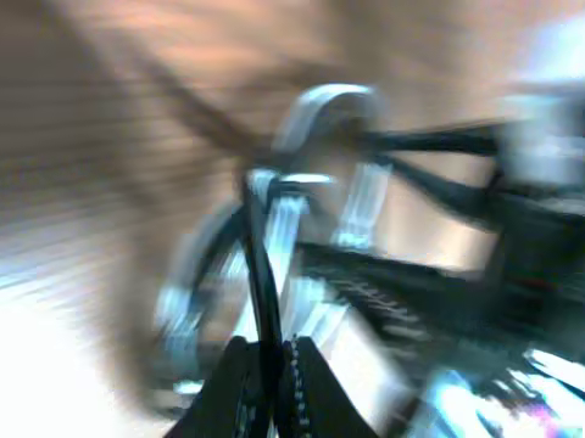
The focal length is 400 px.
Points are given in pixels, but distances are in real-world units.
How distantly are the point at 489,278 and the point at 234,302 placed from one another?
108 mm

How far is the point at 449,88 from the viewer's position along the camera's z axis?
411mm

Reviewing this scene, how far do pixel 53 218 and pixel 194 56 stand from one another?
0.233 ft

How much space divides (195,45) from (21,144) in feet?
0.218

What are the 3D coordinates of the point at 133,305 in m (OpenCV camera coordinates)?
(-0.056, 0.031, 0.137)

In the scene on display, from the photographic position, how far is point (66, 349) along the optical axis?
0.119 meters

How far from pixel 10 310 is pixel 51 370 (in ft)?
0.084

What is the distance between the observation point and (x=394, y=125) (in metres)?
0.308

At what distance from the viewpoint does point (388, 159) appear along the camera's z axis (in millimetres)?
235

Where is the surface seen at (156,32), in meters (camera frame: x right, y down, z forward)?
(-0.043, -0.059, 0.121)

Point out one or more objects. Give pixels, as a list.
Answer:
- thin black cable (261, 274)

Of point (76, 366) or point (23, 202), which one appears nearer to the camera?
point (23, 202)

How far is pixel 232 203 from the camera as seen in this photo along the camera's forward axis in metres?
0.170

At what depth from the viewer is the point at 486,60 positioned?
0.527 metres

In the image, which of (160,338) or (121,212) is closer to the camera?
(121,212)

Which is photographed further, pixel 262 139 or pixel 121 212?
pixel 262 139

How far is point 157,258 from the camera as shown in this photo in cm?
14.1

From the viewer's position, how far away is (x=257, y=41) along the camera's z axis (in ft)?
0.526
